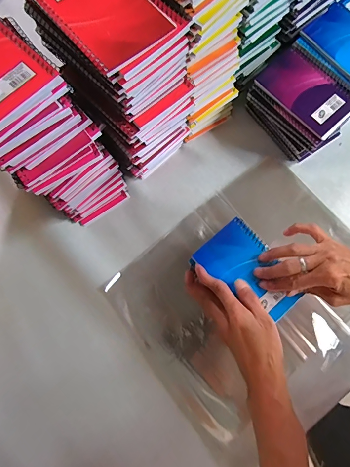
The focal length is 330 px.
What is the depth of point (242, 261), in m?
0.419
